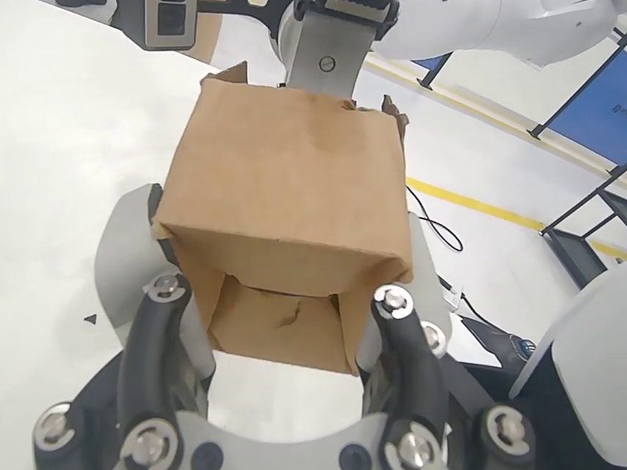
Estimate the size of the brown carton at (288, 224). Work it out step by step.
Actual span ≈ 10.6 cm
Edge pixels: (255, 357), (321, 94)
Apparent span = √((321 − 255)² + (357 − 94)²) = 271 px
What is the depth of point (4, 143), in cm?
29.6
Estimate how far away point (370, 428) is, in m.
0.064
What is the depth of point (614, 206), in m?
1.780
